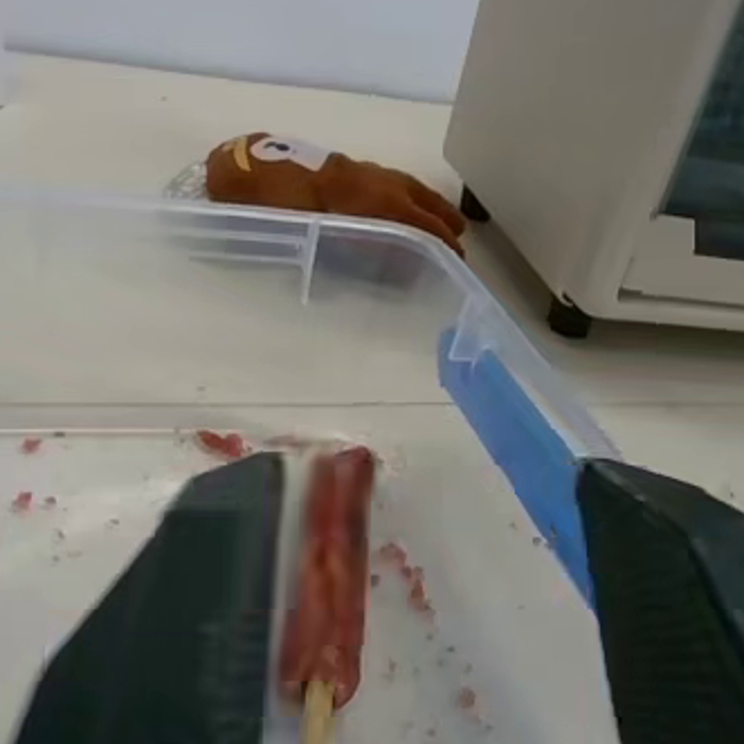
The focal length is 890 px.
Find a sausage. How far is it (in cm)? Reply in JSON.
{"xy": [322, 641], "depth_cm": 18.7}
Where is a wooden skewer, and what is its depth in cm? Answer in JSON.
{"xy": [318, 697], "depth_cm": 17.8}
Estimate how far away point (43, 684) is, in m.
0.069
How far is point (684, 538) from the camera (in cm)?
7.4
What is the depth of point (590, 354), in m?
0.353
